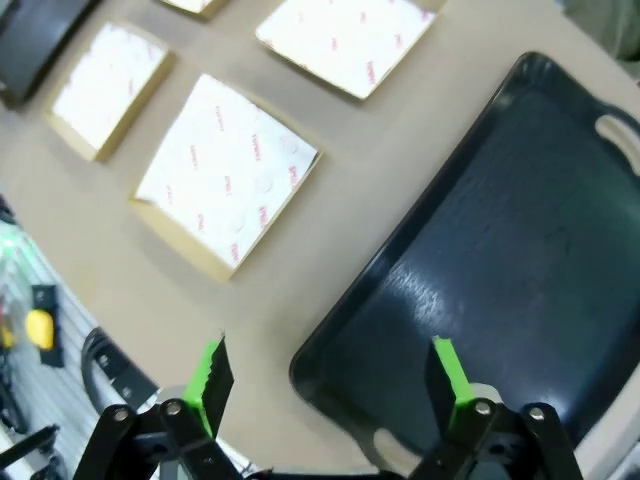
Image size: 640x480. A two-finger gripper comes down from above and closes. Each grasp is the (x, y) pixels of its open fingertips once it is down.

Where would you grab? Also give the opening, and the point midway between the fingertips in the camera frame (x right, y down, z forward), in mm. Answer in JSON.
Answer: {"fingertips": [[78, 62], [88, 81]], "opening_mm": 44, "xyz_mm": [-297, -217, 338]}

